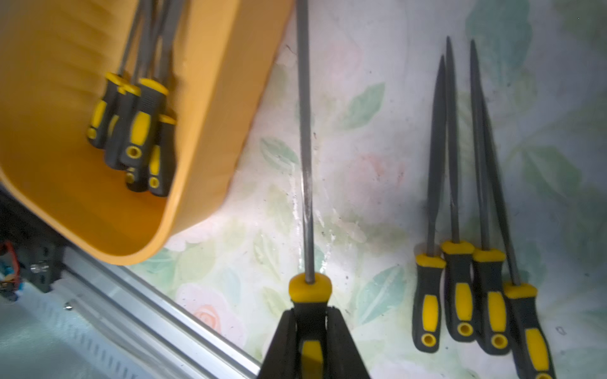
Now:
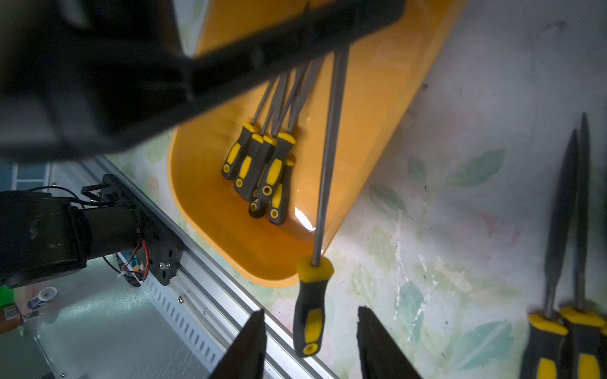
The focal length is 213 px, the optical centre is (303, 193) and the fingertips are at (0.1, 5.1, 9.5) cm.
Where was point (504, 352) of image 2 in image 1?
[399, 297]
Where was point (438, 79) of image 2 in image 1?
[316, 8]
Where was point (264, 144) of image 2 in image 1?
[127, 96]
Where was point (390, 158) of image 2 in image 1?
[277, 105]
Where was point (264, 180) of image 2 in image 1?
[127, 140]
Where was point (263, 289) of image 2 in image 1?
[164, 276]
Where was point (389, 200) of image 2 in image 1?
[281, 154]
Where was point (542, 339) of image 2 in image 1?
[426, 276]
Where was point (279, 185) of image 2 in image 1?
[155, 147]
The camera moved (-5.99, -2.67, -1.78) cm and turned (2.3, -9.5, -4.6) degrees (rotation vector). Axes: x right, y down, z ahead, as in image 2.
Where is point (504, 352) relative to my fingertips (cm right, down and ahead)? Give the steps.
Match in image 1: (399, 297)
Lens distortion: small
Corrected for the turn = (399, 297) rotated by (-2.3, 9.5, 4.6) degrees = (438, 328)
Shift in x = 438 - 504 = -66 px
Pixels from centre = 438 - 303 = 135 px
Depth = (focal length * move right - pixels from centre * move ahead) / shift = (213 * (-5.99) - 135 * (-1.78)) / (-66) = (-1275.87 - (-240.3)) / (-66) = -1035.57 / (-66) = 15.7 cm
Right of the camera ~ 14.8 cm
Down from the camera ~ 10.9 cm
Offset = (right, down, depth) - fingertips = (14.8, 10.9, 15.7) - (0.1, 5.1, 9.5) = (14.7, 5.8, 6.2) cm
Between the fingers? no
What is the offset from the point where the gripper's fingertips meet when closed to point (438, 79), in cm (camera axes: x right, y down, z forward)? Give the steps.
Match in image 1: (316, 8)
Lens distortion: small
Corrected for the turn = (316, 8) rotated by (-2.3, 9.5, 4.6) degrees = (366, 20)
Shift in x = 366 - 438 = -72 px
Pixels from centre = 366 - 303 = 63 px
Depth = (focal length * move right - pixels from centre * move ahead) / shift = (213 * (-5.99) - 63 * (-1.78)) / (-72) = (-1275.87 - (-112.14)) / (-72) = -1163.73 / (-72) = 16.2 cm
Right of the camera ~ 10.3 cm
Down from the camera ~ -8.1 cm
Offset = (right, down, depth) - fingertips = (10.3, -8.1, 16.2) - (0.1, 5.1, 9.5) = (10.2, -13.2, 6.7) cm
Between the fingers? no
